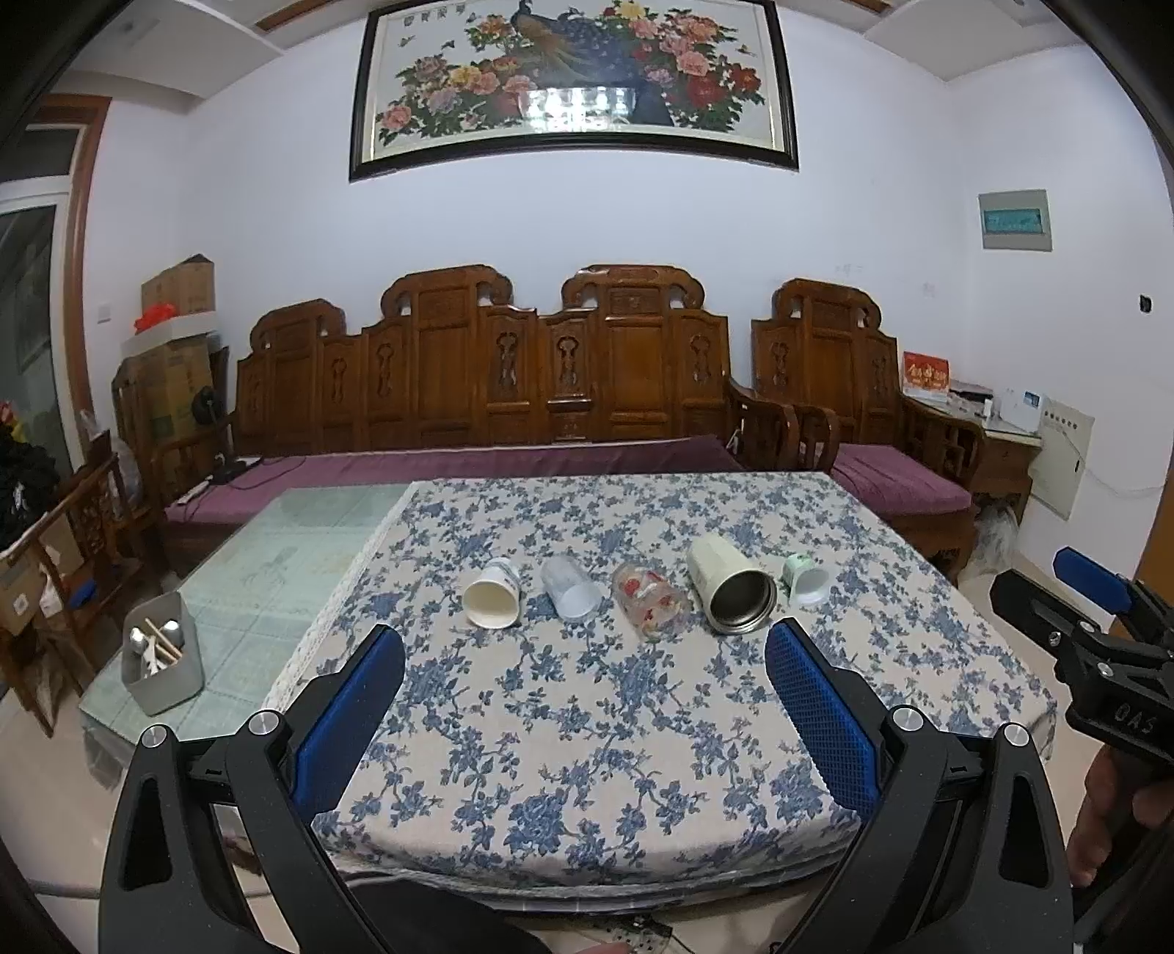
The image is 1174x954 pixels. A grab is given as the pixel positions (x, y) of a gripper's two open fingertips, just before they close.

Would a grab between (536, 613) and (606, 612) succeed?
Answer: No

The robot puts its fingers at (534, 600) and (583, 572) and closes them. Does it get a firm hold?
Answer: Yes

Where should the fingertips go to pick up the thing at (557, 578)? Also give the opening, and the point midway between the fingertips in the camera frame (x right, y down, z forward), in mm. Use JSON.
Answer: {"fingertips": [[540, 584], [605, 593]], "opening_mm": 90, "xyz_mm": [-19, 120, 592]}

